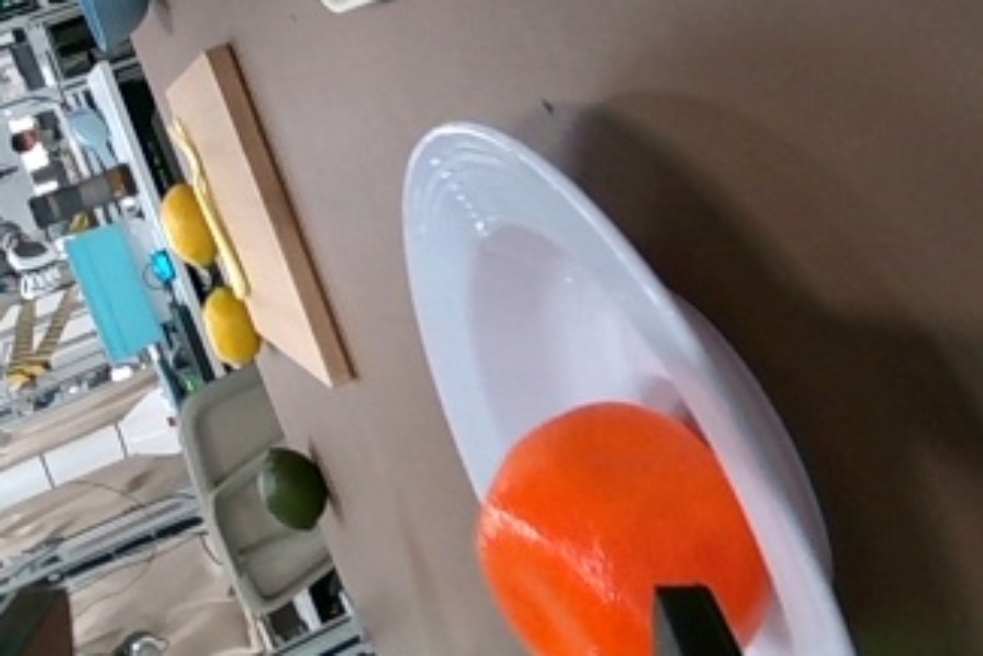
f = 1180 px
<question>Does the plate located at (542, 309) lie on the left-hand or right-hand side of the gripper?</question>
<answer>right</answer>
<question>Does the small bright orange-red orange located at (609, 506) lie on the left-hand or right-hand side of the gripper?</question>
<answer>right</answer>
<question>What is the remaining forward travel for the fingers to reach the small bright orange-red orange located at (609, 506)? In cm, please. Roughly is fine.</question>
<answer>about 9 cm</answer>
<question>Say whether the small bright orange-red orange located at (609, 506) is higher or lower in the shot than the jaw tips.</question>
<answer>higher</answer>
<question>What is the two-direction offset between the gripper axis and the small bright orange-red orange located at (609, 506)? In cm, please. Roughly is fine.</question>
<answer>right by 5 cm, down by 2 cm</answer>
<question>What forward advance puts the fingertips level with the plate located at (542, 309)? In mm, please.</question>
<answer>about 181 mm</answer>
